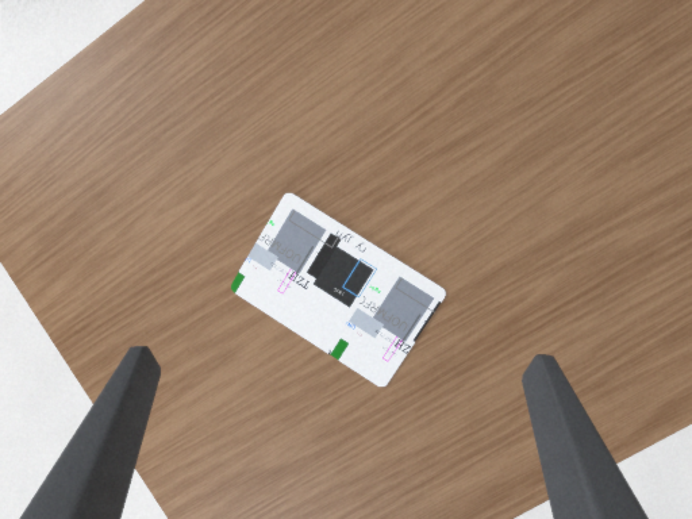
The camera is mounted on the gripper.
- From the viewpoint of this shot, is point column 356, row 146 under 11 cm away? Reply YES or NO.
- NO
- I'd like the distance from the camera to the card seen at column 337, row 289. I need it in cm.
- around 21.3 cm
- Tell me the distance from the viewpoint to point column 429, row 265. I need it in cm.
- around 20.9 cm
